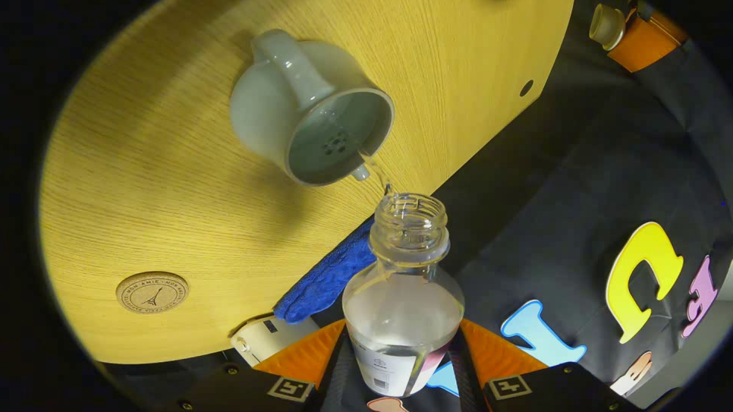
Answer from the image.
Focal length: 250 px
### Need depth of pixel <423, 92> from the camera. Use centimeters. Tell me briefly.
The range from the camera to pixel <423, 92> is 24.7 cm.

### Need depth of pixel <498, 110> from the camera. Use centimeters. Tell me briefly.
The range from the camera to pixel <498, 110> is 38.4 cm.

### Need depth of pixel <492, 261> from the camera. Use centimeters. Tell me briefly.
The range from the camera to pixel <492, 261> is 41.8 cm.

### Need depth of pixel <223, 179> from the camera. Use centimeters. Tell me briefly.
The range from the camera to pixel <223, 179> is 17.9 cm.

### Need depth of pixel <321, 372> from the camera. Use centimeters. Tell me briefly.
The range from the camera to pixel <321, 372> is 8.1 cm.

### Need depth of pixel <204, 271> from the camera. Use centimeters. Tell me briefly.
The range from the camera to pixel <204, 271> is 23.7 cm.

